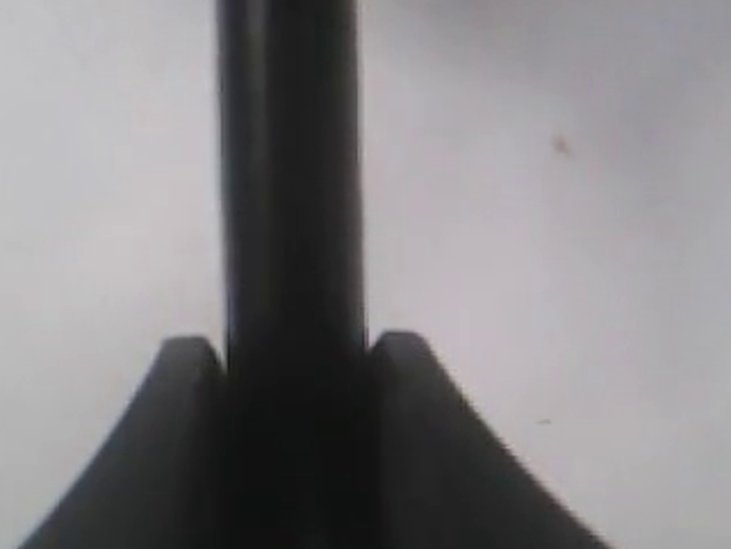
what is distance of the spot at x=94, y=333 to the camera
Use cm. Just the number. 17.5
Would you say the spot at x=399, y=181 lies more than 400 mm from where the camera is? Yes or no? no
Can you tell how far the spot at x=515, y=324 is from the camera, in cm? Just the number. 17.7
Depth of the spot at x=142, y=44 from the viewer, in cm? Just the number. 14.3
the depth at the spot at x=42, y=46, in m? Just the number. 0.143
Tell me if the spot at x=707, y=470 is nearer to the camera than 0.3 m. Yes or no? yes
